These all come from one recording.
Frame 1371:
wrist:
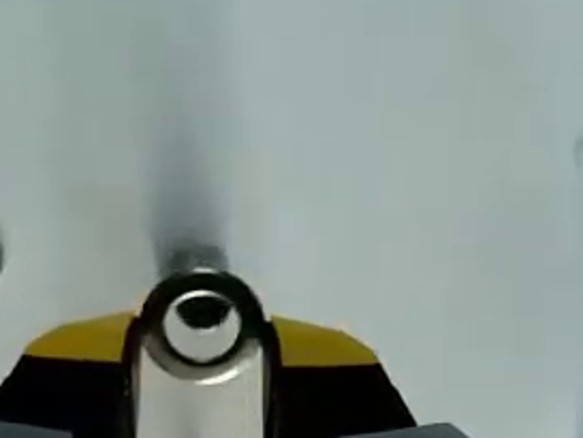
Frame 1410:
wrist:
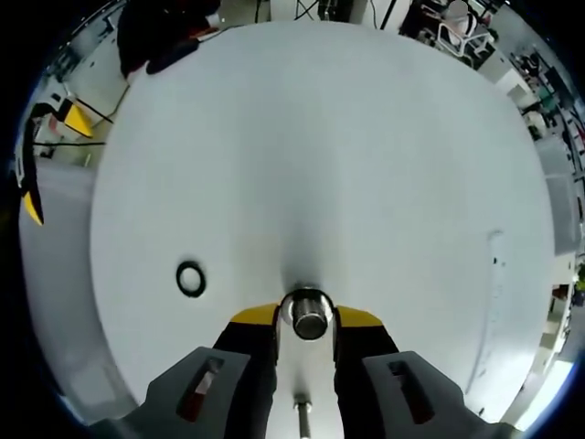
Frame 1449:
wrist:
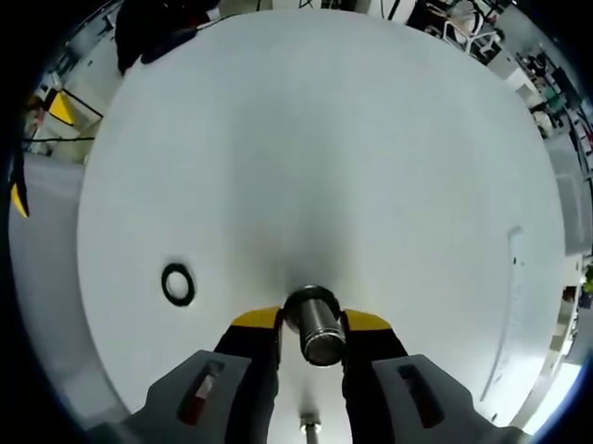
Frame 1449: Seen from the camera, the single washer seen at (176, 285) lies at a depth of 12.7 centimetres.
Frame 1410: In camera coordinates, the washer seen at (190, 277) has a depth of 15.5 centimetres.
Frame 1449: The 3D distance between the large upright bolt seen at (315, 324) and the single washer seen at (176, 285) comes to 11.4 centimetres.
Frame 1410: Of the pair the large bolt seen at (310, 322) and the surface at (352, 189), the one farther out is the surface at (352, 189).
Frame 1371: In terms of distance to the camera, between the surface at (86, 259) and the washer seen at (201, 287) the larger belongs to the surface at (86, 259).
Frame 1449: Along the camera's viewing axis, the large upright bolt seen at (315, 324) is 8.0 centimetres out.
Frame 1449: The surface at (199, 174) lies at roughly 13.9 centimetres from the camera.
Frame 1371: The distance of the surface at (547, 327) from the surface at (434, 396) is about 9.1 centimetres.
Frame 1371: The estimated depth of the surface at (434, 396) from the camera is 23.3 centimetres.
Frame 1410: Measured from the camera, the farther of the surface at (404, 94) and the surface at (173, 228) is the surface at (404, 94).
